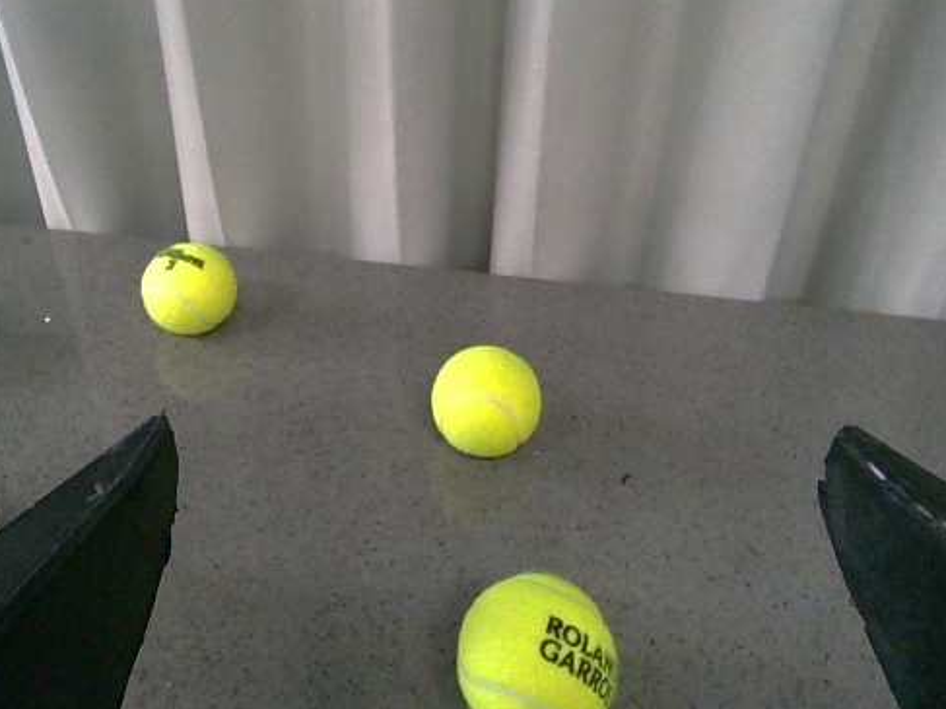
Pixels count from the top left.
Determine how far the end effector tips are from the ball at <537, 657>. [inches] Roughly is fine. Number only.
10
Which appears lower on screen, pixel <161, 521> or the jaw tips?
pixel <161, 521>
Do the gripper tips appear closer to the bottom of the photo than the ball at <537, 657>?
no
